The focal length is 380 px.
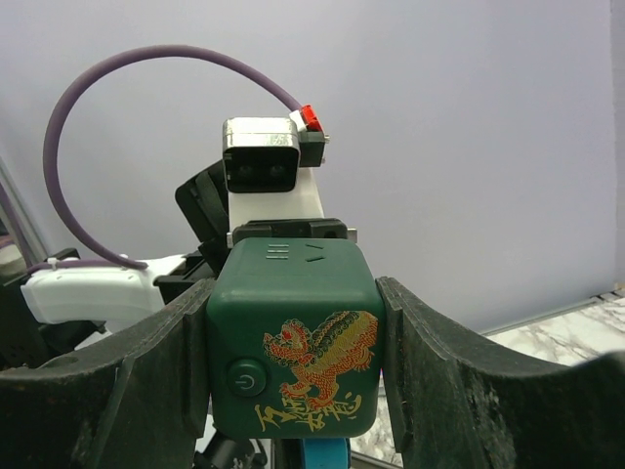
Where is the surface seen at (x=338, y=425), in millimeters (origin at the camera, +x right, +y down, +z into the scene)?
(8, 62, 124)

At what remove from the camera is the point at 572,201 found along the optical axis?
2.397 ft

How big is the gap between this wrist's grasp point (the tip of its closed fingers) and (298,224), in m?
0.08

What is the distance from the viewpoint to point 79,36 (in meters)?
0.57

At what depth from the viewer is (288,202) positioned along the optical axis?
239 mm

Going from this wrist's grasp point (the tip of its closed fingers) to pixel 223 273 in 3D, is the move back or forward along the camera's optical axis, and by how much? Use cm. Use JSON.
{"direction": "back", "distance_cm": 1.8}

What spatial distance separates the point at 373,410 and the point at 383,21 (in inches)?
24.77

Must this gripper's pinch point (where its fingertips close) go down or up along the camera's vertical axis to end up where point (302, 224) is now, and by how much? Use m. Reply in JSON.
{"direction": "up", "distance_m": 0.027}

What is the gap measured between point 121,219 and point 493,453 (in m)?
0.70

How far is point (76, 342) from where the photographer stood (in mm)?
444

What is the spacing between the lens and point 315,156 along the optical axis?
8.93 inches

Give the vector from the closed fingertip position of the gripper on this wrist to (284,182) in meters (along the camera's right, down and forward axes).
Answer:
(-0.012, -0.052, 0.082)

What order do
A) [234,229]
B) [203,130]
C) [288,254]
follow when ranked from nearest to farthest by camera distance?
[288,254] → [234,229] → [203,130]

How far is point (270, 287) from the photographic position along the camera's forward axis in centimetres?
11.9

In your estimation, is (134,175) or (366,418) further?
(134,175)

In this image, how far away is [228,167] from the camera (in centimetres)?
21.4

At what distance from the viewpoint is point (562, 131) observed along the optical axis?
0.69 m

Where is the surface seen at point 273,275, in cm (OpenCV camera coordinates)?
(-1.4, 1.3, 12.8)

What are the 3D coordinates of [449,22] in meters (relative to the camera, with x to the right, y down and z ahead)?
(0.217, -0.345, 0.613)

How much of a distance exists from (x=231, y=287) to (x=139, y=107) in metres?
0.60

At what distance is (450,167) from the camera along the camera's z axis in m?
0.69

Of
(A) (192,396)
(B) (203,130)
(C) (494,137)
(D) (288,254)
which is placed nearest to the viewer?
(A) (192,396)

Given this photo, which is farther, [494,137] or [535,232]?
[535,232]

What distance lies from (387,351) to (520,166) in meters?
0.70

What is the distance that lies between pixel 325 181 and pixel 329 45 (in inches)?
8.56

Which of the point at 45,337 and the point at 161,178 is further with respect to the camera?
the point at 161,178

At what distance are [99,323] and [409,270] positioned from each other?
527mm
